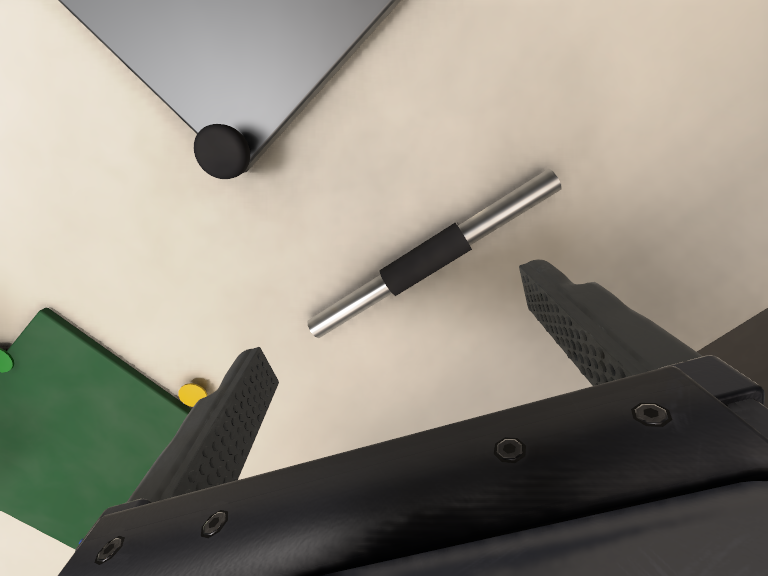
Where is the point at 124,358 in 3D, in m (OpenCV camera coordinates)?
(-0.203, 0.055, 0.290)

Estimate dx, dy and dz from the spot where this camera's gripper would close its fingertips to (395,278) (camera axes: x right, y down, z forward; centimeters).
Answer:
(0.5, -2.3, 9.1)

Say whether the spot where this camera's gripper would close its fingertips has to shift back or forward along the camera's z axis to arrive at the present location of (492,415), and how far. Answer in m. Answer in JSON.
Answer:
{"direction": "back", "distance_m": 0.092}

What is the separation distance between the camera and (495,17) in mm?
207

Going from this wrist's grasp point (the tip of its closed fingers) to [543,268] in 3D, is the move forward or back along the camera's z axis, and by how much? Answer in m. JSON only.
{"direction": "back", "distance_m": 0.022}

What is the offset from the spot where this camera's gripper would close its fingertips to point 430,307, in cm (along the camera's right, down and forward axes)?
(3.2, -0.2, 12.0)

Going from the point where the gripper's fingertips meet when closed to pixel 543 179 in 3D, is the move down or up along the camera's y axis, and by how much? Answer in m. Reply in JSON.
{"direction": "up", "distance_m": 0.083}

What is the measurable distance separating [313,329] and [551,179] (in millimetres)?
184

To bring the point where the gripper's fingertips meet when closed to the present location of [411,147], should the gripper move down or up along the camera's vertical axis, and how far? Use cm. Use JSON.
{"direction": "up", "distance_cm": 10.5}

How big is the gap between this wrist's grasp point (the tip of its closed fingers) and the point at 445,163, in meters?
0.131

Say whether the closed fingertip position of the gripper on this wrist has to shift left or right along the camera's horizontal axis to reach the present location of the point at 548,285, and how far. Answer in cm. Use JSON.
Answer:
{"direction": "right", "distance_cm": 5.2}

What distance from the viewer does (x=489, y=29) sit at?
209 millimetres

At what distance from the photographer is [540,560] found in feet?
0.136

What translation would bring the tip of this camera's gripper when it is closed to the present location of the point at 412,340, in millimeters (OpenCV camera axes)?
(19, 24, 130)

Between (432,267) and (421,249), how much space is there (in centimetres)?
1.4

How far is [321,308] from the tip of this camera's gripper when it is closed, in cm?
12.9

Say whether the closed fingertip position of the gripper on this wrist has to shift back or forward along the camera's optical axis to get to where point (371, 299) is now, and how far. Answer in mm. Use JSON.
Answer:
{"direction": "forward", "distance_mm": 100}

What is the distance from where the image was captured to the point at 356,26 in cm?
19.7

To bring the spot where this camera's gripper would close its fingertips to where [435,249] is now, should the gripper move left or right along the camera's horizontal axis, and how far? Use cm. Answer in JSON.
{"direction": "right", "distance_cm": 3.0}
